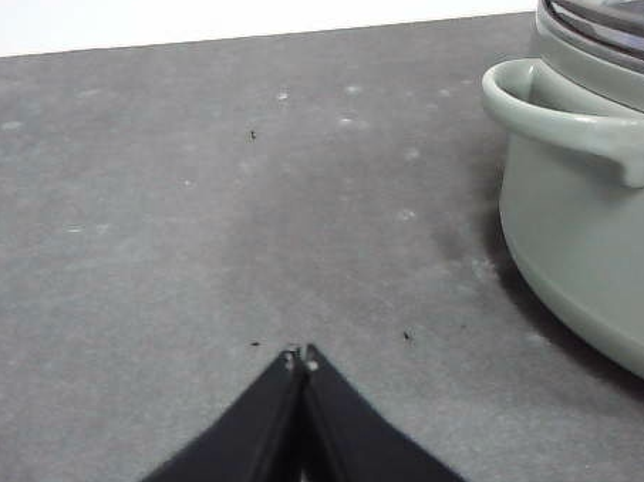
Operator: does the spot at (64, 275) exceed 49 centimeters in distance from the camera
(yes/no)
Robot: No
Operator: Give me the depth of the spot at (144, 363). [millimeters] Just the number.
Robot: 300
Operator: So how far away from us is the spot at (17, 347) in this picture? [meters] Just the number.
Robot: 0.314
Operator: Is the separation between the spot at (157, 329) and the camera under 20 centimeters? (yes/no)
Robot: No
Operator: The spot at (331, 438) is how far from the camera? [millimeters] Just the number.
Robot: 92
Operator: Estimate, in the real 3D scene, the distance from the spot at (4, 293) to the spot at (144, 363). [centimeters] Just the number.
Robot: 10.8
